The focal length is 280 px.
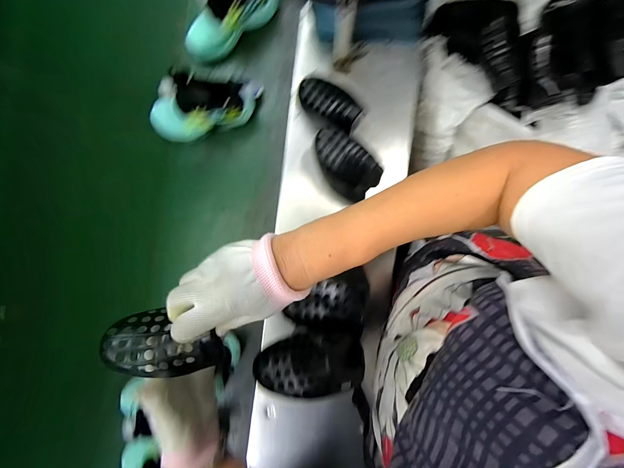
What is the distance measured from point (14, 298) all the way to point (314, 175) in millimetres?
657

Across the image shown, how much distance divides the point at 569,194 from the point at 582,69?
68.1 cm

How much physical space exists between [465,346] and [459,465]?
0.066 metres

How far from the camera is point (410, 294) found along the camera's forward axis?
40.4 centimetres

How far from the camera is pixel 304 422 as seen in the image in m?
0.541

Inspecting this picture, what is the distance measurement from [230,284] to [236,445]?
52.2cm

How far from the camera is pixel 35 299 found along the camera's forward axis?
0.630 metres

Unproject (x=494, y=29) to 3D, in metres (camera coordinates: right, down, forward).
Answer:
(0.361, -0.406, 0.551)

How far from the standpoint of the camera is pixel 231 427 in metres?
0.572

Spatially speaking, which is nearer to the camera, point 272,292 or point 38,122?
point 272,292

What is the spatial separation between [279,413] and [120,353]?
1.235 ft

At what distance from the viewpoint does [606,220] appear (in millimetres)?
145

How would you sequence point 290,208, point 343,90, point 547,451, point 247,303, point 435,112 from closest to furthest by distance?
point 547,451, point 247,303, point 343,90, point 290,208, point 435,112

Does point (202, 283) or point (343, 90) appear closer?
point (202, 283)

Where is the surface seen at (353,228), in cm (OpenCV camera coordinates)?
(3.5, -0.4, 23.8)

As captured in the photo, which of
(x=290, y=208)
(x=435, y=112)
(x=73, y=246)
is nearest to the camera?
(x=290, y=208)

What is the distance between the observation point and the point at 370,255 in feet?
0.793

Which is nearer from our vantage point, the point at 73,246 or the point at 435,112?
the point at 435,112

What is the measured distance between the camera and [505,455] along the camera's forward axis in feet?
0.446

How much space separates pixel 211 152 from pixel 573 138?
0.780 meters

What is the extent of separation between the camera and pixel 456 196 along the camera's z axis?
0.225m

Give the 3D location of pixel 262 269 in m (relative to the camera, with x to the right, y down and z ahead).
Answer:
(-0.042, 0.030, 0.236)

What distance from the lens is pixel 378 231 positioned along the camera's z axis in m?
0.234
